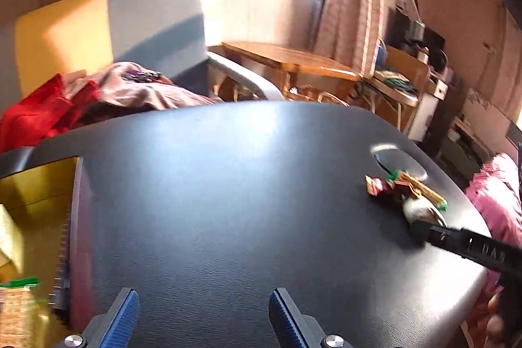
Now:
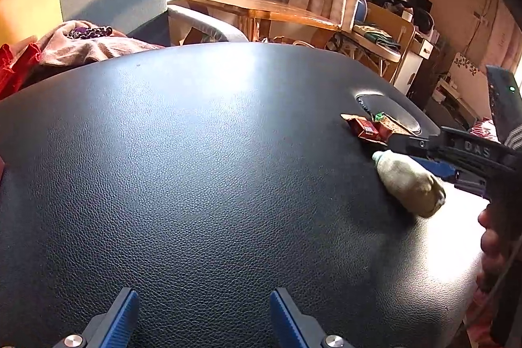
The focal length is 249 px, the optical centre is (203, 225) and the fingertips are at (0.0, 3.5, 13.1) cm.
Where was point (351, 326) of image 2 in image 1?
[354, 334]
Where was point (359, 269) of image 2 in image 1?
[365, 287]
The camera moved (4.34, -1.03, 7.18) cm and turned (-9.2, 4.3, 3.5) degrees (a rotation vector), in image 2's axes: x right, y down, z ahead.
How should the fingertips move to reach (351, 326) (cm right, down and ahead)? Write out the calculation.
Match in image 1: (354, 334)
Lens distortion: too large to triangulate
Estimated depth ≈ 12.9 cm
Right of the camera ≈ 9.4 cm
Down from the camera ≈ 6.5 cm
From the fingertips = (right, down, depth) - fingertips = (9.4, 6.5, 12.9) - (0.0, 3.5, 13.1) = (9.4, 3.0, -0.2) cm
Between the fingers? no
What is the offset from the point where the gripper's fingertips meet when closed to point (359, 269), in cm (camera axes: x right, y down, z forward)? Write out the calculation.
Match in image 1: (365, 287)
Lens distortion: too large to triangulate
Estimated depth ≈ 15.0 cm
Right of the camera ≈ 11.1 cm
Down from the camera ≈ 3.2 cm
From the fingertips = (right, down, depth) - fingertips = (11.1, 3.2, 15.0) - (0.0, 3.5, 13.1) = (11.1, -0.3, 1.9) cm
Between the fingers? no
